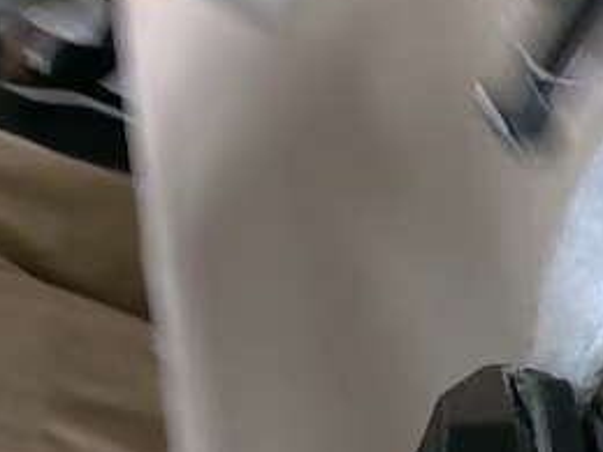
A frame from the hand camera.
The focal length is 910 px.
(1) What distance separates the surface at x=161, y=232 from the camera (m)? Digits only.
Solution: 0.323
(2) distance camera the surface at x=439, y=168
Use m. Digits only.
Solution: 0.222
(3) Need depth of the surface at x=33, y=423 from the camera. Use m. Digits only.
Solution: 0.705
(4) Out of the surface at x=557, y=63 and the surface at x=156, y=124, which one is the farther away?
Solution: surface at x=156, y=124
